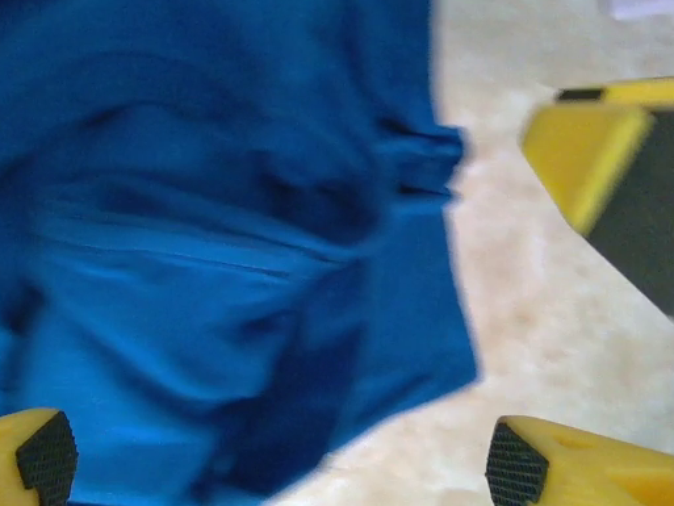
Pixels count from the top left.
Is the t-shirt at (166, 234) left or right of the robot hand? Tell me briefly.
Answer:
Left, as far as I can tell.
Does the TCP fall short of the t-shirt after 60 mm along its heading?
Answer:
Yes
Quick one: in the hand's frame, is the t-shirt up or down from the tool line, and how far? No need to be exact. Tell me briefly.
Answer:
You need 5 mm up.
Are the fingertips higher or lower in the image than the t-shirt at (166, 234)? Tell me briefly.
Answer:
In the image, the fingertips appear lower than the t-shirt at (166, 234).
